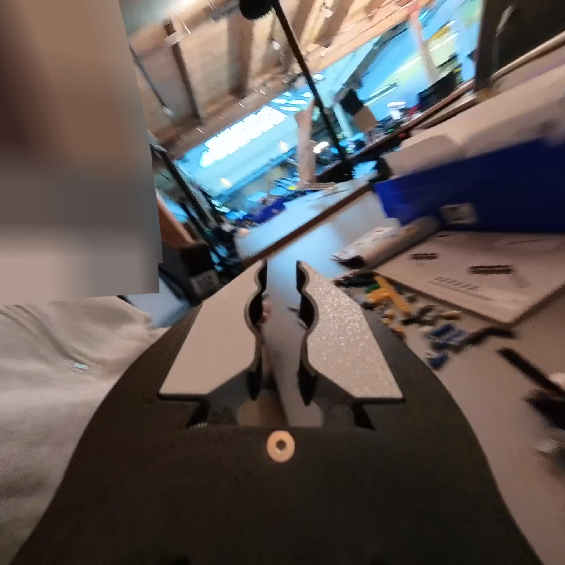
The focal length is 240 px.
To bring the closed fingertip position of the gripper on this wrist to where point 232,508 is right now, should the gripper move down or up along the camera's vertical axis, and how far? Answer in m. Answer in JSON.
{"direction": "down", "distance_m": 0.054}

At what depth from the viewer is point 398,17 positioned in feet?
16.352

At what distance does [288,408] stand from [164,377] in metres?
0.198

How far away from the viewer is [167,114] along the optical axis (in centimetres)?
480.9

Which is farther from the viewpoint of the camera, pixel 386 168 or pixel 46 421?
pixel 386 168

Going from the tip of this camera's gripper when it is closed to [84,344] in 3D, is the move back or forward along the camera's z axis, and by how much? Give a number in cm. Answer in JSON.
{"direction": "forward", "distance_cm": 11.6}

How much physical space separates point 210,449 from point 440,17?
7978 mm

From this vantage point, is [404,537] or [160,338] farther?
[160,338]

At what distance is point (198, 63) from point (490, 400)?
564.7cm

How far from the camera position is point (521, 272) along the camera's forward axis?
0.721ft

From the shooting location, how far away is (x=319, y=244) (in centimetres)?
67.8

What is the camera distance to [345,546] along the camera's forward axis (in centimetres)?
3.8

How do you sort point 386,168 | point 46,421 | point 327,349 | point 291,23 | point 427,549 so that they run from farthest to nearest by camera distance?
point 291,23 > point 386,168 > point 46,421 > point 327,349 > point 427,549

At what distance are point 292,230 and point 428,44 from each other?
696.1 centimetres

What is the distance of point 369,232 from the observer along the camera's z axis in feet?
1.794

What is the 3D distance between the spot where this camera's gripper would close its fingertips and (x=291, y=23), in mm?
6658

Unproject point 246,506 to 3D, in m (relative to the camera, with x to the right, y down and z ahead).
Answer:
(-0.006, 0.040, 0.042)

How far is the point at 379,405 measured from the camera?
6.2 cm

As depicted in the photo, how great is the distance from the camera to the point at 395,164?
1.217ft

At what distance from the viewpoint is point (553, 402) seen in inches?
4.84

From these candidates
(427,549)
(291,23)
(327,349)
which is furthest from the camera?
(291,23)

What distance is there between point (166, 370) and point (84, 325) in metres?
0.297

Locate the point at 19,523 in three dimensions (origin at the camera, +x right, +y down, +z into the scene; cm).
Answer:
(-14.9, 13.6, 13.4)

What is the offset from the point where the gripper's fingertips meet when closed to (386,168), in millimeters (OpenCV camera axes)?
(363, -385, 678)

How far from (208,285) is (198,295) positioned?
2.2 centimetres

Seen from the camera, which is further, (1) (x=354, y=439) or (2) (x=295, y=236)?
(2) (x=295, y=236)

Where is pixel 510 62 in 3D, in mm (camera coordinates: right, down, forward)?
(334, -322, 347)
